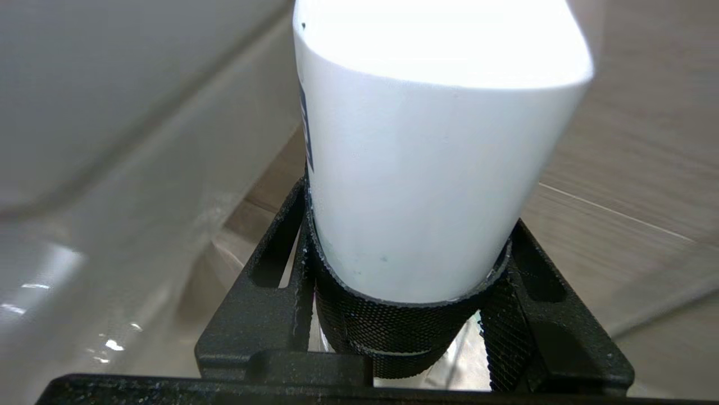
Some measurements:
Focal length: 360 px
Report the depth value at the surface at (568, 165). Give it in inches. 11.1 inches
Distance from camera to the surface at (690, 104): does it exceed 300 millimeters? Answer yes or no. no
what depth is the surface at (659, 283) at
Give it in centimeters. 32.7 centimeters
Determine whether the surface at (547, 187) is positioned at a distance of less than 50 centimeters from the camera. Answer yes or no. yes
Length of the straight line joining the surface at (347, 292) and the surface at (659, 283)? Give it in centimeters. 37.2 centimeters
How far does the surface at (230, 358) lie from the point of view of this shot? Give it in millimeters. 63 millimeters
